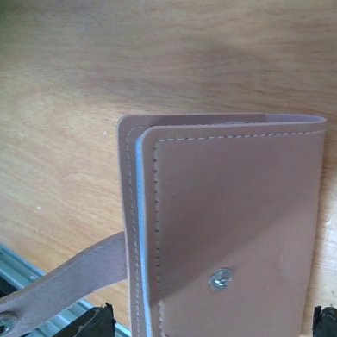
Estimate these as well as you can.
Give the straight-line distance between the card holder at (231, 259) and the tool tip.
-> 2.7 cm
